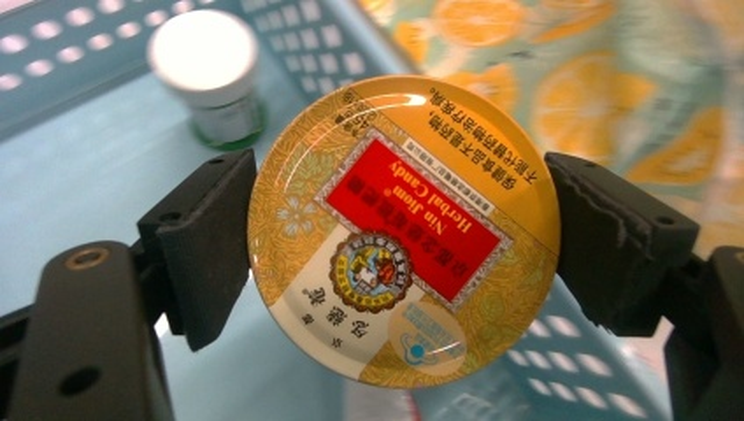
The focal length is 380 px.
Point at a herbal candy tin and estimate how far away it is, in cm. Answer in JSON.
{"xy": [404, 230], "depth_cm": 7.5}
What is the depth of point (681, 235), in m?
0.06
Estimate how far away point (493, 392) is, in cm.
18.0
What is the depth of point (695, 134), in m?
0.16
